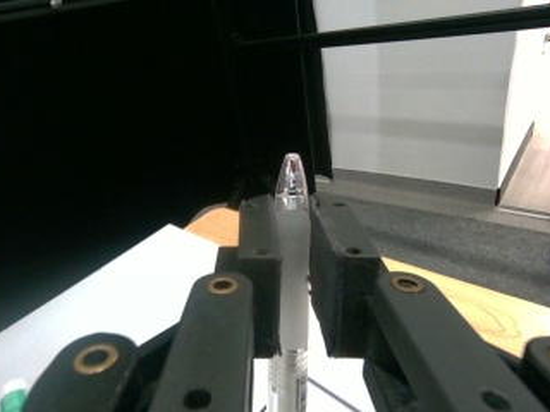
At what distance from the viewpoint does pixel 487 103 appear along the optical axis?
4.653 ft

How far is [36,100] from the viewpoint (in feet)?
2.815

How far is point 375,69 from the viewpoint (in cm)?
160.3

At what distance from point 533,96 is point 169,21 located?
1743 mm

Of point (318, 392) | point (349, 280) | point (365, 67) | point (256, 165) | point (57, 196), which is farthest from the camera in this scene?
point (365, 67)

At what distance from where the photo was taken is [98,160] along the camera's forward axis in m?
1.005

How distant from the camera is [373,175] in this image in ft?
6.153

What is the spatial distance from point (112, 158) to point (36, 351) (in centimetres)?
73.9

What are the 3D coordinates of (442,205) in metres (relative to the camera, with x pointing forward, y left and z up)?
(1.663, -0.730, 0.004)

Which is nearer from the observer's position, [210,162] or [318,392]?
[318,392]

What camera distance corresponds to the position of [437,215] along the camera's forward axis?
1.605 metres

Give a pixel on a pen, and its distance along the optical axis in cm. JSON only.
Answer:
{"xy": [291, 258], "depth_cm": 9.3}

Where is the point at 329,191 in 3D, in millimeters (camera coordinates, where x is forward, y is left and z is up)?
(1947, -276, 75)

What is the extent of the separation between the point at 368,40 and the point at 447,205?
3.141ft

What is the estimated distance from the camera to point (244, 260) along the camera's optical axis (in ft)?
0.252

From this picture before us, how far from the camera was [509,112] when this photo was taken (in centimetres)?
145.6

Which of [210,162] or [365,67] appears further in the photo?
[365,67]

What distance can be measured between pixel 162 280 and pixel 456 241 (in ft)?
4.218
